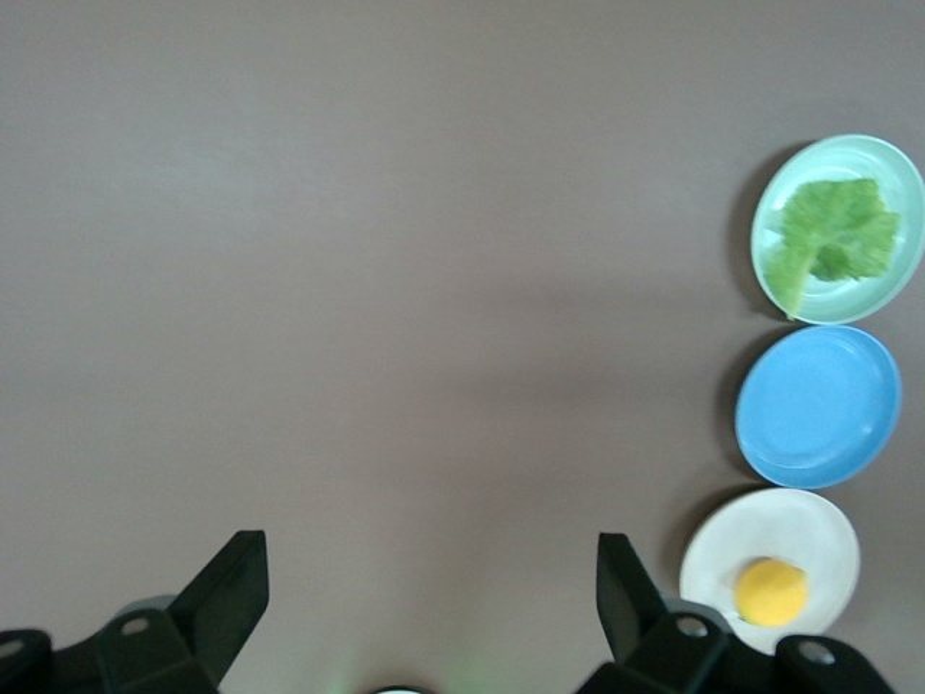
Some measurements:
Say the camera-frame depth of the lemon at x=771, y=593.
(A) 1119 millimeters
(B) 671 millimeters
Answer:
B
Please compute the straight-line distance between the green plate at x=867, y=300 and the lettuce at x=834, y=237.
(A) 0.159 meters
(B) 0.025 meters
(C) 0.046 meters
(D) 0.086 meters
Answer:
D
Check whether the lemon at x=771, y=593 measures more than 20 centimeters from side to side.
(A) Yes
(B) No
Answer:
B
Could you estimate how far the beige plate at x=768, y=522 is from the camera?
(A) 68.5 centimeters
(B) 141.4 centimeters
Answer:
A
